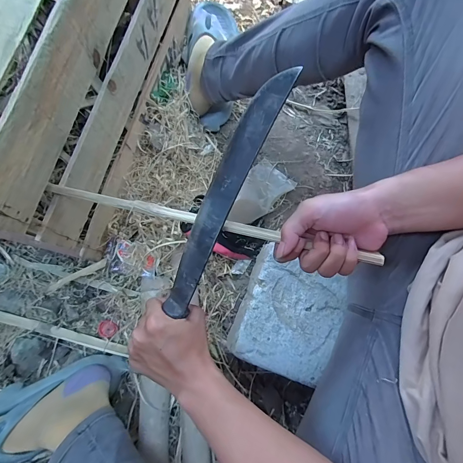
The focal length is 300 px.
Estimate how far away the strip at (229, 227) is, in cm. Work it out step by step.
Edge pixels: (47, 186), (385, 261)
True size ≈ 40.1 cm
Apparent size = √((385 − 47)² + (261 − 186)²) = 346 px
Depth = focal length × true size / apparent size = 300 × 40.1 / 346 = 34.8 cm
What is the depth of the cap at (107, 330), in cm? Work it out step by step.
Edge pixels: (97, 329), (118, 329)
True size ≈ 4.0 cm
Apparent size = 118 − 97 = 21 px
Depth = focal length × true size / apparent size = 300 × 4.0 / 21 = 57.1 cm
